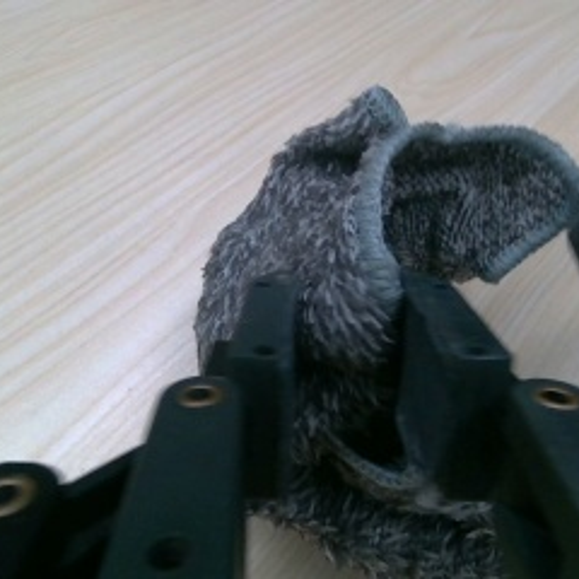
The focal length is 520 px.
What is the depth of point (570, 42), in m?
0.327
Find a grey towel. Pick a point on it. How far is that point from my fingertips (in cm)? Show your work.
Where the fingertips would meet: pixel (349, 319), depth ≈ 11.2 cm
Grey towel: pixel (437, 199), depth ≈ 13.9 cm
Forward = object depth - fingertip depth = 13.9 - 11.2 = 2.7 cm
Right of the fingertips ≈ 2.6 cm
Down from the fingertips ≈ -3.0 cm
Total distance = √(forward² + right² + down²) = √(2.7² + 2.6² + (-3.0)²) = 4.8 cm
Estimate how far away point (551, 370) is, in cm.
18.4
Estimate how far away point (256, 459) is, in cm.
7.8
